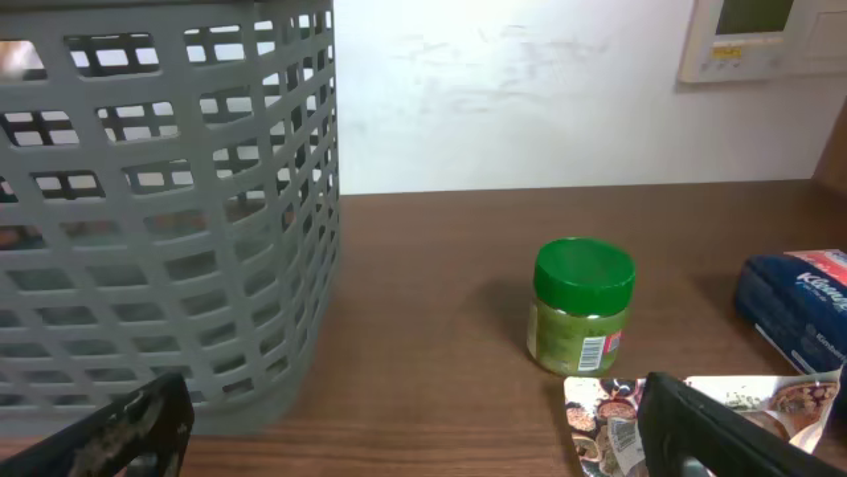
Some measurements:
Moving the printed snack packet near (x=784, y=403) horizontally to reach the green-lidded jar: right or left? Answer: Left
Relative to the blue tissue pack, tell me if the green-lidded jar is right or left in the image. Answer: Left
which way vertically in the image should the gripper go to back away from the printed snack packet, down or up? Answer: Up
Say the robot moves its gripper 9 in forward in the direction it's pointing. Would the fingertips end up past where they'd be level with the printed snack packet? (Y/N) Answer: Y
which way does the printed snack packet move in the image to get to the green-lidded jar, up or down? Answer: Up
